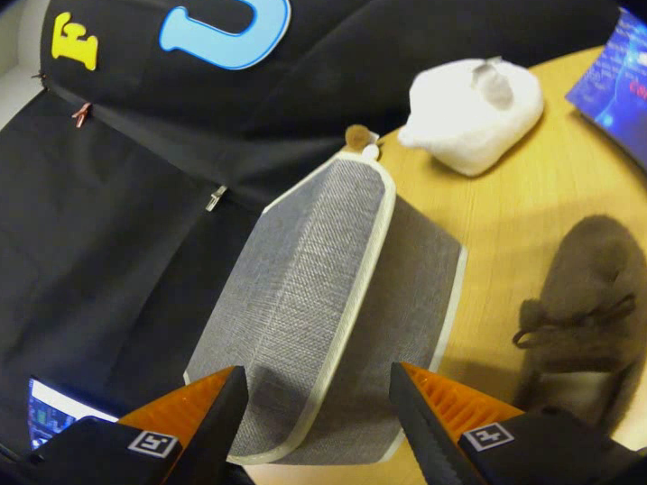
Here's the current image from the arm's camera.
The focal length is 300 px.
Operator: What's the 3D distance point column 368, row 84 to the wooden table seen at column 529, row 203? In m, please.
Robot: Approximately 0.46 m.
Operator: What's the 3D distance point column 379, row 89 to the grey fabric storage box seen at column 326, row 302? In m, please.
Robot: Approximately 0.58 m.
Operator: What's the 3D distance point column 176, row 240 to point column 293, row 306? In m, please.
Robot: Approximately 0.89 m.
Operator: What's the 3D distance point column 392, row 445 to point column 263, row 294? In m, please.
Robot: Approximately 0.20 m.
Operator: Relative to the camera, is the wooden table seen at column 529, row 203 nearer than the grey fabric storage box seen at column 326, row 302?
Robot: no
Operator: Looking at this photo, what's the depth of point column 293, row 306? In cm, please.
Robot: I'd estimate 18 cm.
